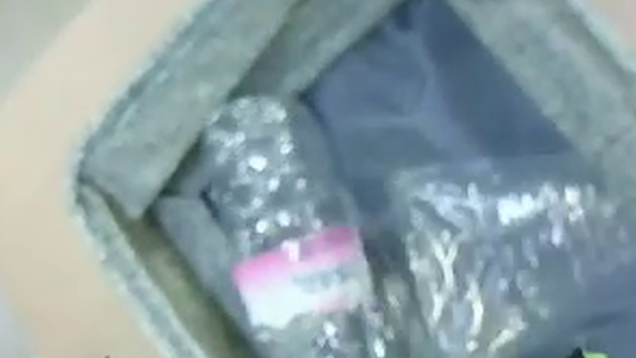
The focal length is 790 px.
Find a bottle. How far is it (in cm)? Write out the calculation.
Position in the image: (302, 274)
Edge pixels: (241, 299), (365, 262)
Apparent span = √((365 - 241)² + (299 - 262)²) = 129 px
Real span ≈ 5.6 cm
Distance = focal length × real span / apparent span = 790 × 5.6 / 129 = 34.3 cm
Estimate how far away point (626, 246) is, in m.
0.33
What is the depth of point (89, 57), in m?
0.45
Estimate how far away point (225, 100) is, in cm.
36.8
